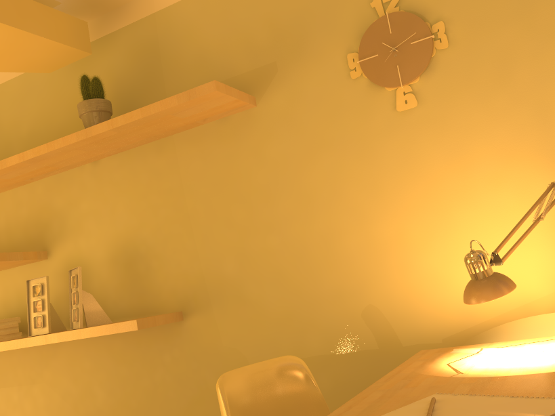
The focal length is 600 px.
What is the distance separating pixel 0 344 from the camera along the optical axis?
2.63 metres

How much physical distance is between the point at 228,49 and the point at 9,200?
1.45 meters

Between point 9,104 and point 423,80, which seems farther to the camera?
point 9,104

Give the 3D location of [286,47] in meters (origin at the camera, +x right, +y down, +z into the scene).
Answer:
(0.03, -0.63, 2.39)

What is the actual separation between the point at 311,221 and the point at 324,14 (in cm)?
79

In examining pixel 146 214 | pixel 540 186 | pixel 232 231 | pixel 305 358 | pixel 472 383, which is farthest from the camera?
pixel 146 214

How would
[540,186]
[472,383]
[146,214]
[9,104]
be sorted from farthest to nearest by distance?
[9,104] → [146,214] → [540,186] → [472,383]

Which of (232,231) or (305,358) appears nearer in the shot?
(305,358)

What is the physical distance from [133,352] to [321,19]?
163 centimetres

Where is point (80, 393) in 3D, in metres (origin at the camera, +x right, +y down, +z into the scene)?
(-0.93, 0.88, 2.80)

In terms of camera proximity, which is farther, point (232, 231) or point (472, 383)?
point (232, 231)

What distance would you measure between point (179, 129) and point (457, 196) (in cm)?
118

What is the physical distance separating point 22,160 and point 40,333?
0.78 metres

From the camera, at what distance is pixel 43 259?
114 inches

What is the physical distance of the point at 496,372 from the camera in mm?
1413

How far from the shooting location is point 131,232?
8.87ft

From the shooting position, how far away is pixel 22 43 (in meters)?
2.43

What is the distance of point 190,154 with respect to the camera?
257 centimetres

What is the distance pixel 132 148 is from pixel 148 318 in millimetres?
807

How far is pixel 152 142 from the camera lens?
8.75 feet

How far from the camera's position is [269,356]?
236cm

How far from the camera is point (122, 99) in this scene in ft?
9.04

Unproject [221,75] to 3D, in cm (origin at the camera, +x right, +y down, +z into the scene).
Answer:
(-23, -55, 252)
